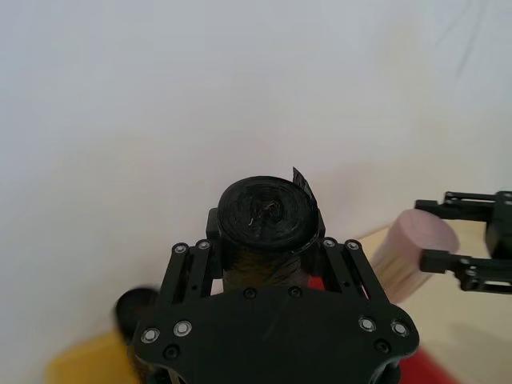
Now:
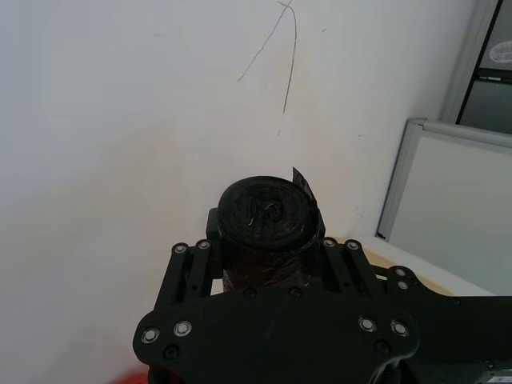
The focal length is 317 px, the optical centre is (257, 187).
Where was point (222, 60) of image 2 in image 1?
[417, 41]
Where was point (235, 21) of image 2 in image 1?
[432, 12]
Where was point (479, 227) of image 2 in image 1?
out of view
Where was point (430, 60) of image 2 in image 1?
out of view
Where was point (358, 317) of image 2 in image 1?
on the gripper
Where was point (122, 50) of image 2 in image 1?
[365, 32]
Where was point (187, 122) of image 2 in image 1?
[386, 84]
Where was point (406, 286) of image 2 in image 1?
on the gripper
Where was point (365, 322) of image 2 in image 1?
on the gripper
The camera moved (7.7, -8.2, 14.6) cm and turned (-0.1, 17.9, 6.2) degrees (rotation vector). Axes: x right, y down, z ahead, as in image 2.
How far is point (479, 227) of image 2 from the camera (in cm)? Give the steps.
Match in image 1: out of view, so can't triangulate
Depth ≈ 62.6 cm
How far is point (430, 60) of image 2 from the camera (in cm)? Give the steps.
Match in image 1: out of view, so can't triangulate
Depth ≈ 61.2 cm
